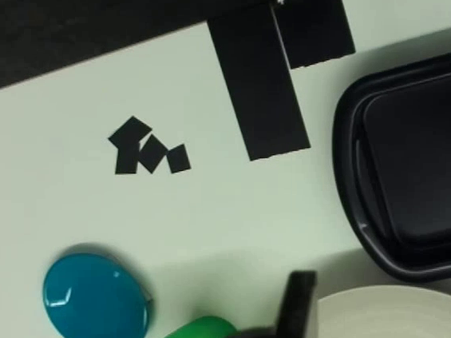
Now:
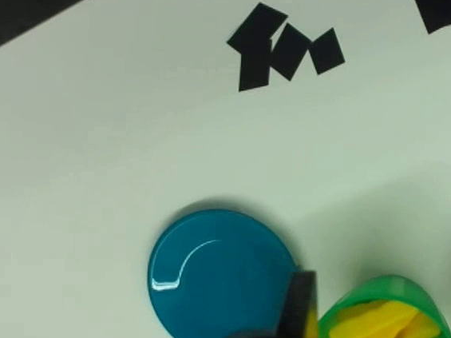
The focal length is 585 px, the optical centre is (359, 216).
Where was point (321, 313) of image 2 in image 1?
[163, 335]
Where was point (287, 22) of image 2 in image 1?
[152, 133]
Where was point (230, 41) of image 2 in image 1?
[110, 138]
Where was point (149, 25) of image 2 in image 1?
[51, 116]
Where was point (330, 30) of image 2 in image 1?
[182, 145]
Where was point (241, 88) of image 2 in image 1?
[116, 172]
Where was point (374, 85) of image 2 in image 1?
[210, 188]
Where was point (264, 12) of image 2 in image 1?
[135, 123]
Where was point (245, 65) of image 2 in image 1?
[120, 157]
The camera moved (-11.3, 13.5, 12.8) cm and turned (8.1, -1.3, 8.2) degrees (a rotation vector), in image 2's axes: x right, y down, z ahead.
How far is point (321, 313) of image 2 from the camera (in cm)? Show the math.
In image 1: (163, 335)
Lens distortion: small
Without the rotation = (163, 335) rotated by (-8.1, 1.3, -8.2) degrees = (195, 450)
Disparity in y = 450 - 313 = 137 px
Pixels from centre = 450 - 216 = 234 px
Depth = (focal length * move down - pixels from centre * move ahead) / disparity = (585 * 13.5 - 234 * 12.8) / 137 = (7897.5 - 2995.2) / 137 = 4902.3 / 137 = 35.8 cm
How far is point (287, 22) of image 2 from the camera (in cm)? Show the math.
In image 1: (152, 133)
Lens distortion: small
Without the rotation = (152, 133) rotated by (-8.1, 1.3, -8.2) degrees = (164, 245)
Disparity in y = 245 - 22 = 223 px
Pixels from centre = 245 - 216 = 29 px
Depth = (focal length * move down - pixels from centre * move ahead) / disparity = (585 * 13.5 - 29 * 12.8) / 223 = (7897.5 - 371.2) / 223 = 7526.3 / 223 = 33.8 cm
